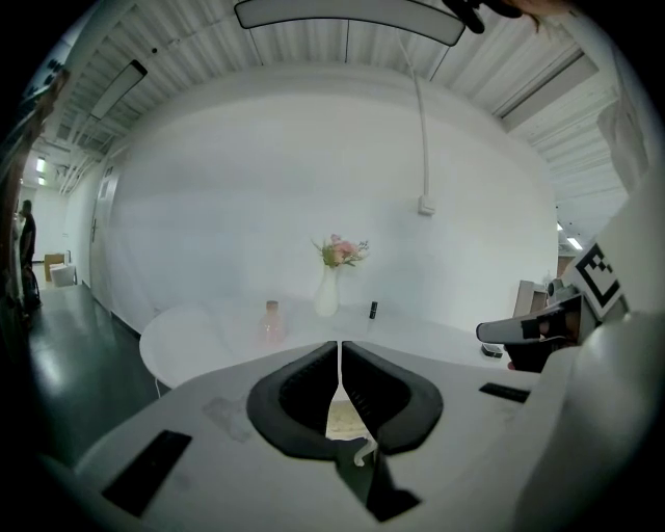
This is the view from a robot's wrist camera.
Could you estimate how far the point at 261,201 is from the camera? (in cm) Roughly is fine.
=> 74
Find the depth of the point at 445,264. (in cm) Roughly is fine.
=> 77
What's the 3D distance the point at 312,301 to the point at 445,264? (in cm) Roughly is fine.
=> 74
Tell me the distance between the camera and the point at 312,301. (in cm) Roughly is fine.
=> 75
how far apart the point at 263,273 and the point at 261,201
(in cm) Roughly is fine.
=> 38
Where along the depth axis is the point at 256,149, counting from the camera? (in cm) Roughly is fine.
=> 72
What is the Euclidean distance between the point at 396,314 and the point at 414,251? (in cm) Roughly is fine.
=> 33
